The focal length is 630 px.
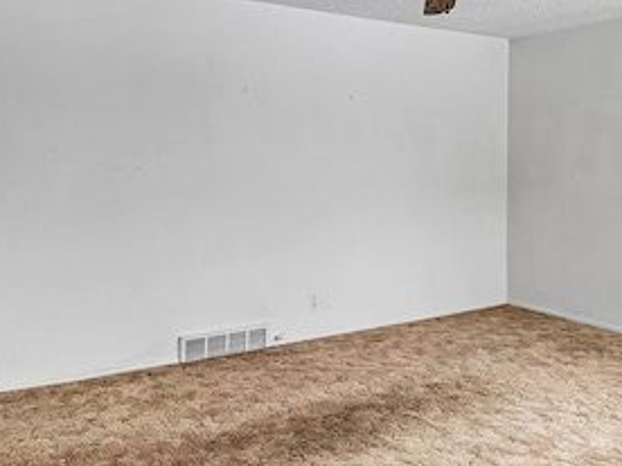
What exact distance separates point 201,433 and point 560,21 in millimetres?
4023

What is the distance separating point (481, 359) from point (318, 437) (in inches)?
65.0

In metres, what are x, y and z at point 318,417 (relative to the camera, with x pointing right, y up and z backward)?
(0.04, -0.95, -3.47)

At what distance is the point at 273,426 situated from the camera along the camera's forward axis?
11.0 feet

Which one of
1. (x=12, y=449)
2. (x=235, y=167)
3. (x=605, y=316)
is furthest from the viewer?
(x=605, y=316)

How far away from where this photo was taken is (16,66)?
11.6 feet

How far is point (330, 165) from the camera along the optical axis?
15.8 feet

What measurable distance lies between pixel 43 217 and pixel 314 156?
6.44 feet

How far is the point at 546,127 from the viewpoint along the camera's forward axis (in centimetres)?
548

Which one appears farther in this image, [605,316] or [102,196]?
[605,316]

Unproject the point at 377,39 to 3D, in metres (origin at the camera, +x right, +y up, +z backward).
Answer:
(0.53, 1.57, -4.94)

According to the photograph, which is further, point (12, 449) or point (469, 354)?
point (469, 354)

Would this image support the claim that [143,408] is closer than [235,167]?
Yes

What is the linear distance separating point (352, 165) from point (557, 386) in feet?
6.84

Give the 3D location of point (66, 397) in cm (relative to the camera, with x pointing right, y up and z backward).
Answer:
(-138, -90, -366)

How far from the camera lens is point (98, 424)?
332cm

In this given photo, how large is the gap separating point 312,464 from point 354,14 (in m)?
3.23

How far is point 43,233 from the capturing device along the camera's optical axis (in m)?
3.74

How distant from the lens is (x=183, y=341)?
4.31 m

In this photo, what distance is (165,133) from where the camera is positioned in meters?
4.09

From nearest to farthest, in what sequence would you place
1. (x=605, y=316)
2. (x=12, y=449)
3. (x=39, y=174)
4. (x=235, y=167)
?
1. (x=12, y=449)
2. (x=39, y=174)
3. (x=235, y=167)
4. (x=605, y=316)

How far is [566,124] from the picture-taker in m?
5.31

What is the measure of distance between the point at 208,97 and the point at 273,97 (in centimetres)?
52
